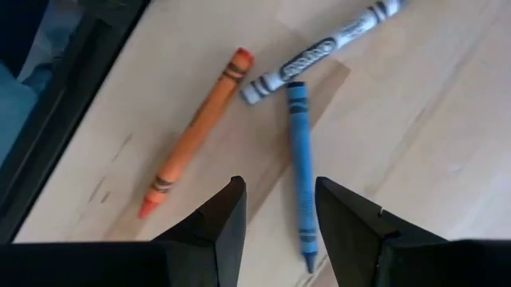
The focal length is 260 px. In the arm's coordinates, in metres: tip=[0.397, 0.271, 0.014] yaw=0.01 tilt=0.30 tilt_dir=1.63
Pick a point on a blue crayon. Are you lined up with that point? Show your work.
Blue crayon: pixel (297, 88)
Where the gripper would land: (282, 179)
Offset right in the image ≈ 0.005 m
Offset up in the image ≈ 0.043 m
Image right, in the arm's axes = (cos(yaw), sin(yaw)) = (cos(0.01), sin(0.01)) = (1.000, 0.010)
Image up, in the arm's axes = (-sin(yaw), cos(yaw)) = (-0.010, 1.000)
Move = offset right · image right + offset up · image up = 0.005 · (1.000, 0.010) + 0.043 · (-0.010, 1.000) = (0.005, 0.043) m
Goal = tip + move = (0.397, 0.271) + (0.005, 0.043) = (0.402, 0.314) m
Distance to move = √(0.005² + 0.043²) = 0.043 m
Lined up (within 0.02 m)? 0.043 ≥ 0.02, so no
